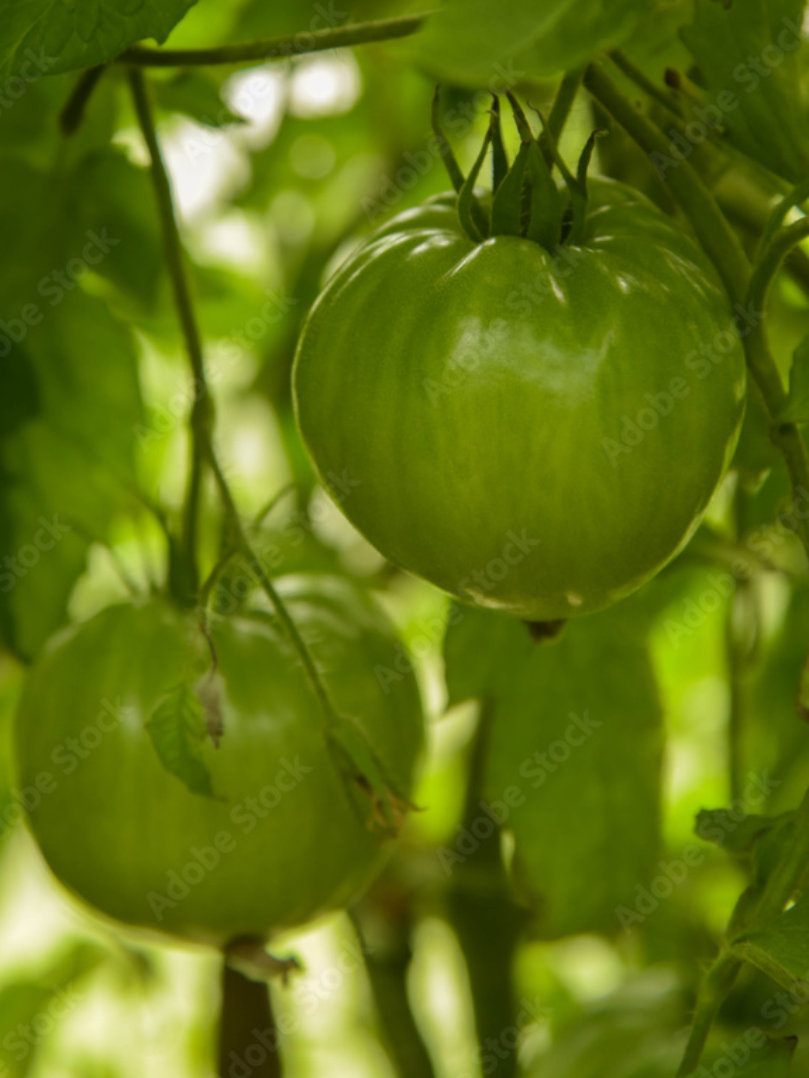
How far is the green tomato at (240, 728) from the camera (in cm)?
114.3
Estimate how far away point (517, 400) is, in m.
1.049
